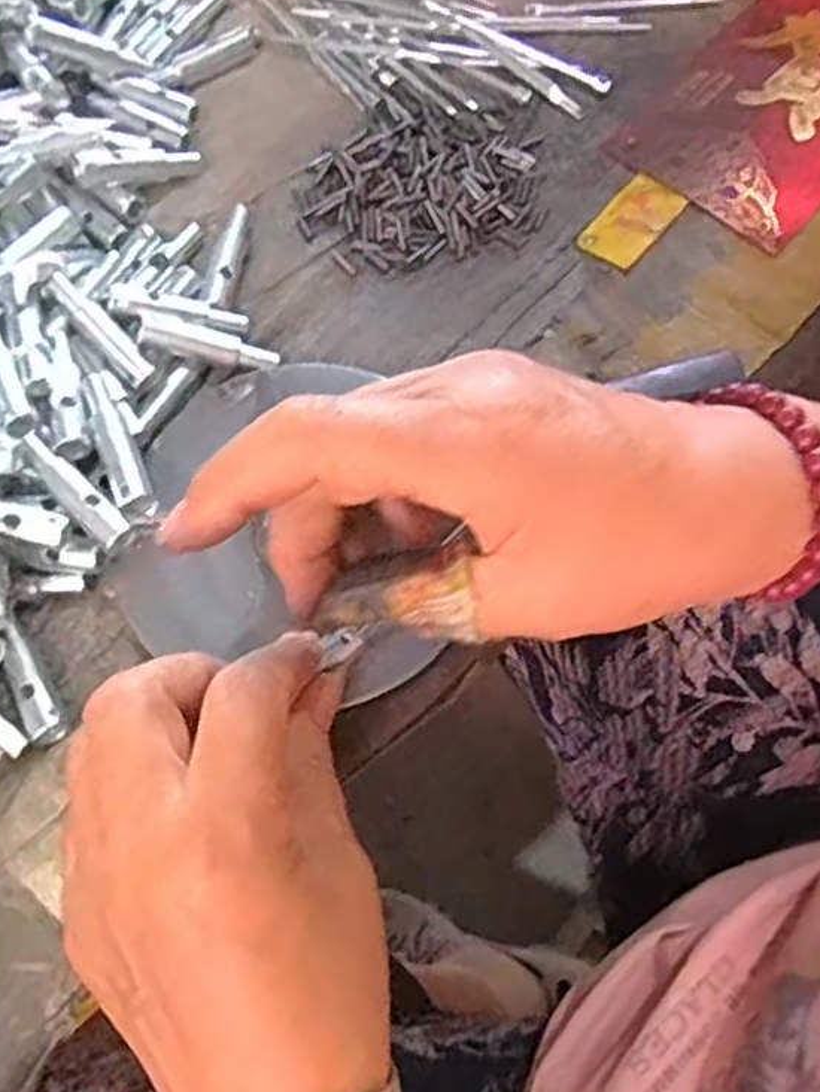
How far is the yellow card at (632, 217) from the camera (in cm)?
36.4
